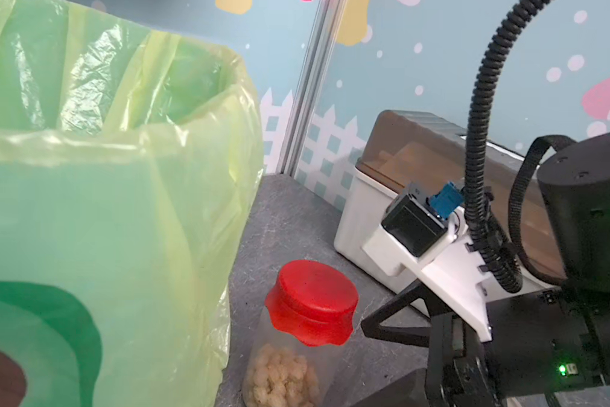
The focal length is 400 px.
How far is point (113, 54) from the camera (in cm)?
23.0
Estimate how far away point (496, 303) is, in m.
0.26
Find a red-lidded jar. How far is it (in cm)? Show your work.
Position in the image: (310, 303)
Opposite edges: (256, 335), (340, 358)
Size in pixels = sqrt((340 - 256)^2 + (358 - 335)^2) = 87 px
True size ≈ 6.9 cm
Distance = focal length * true size / size in pixels = 400 * 6.9 / 87 = 31.7 cm
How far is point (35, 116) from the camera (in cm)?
23.8
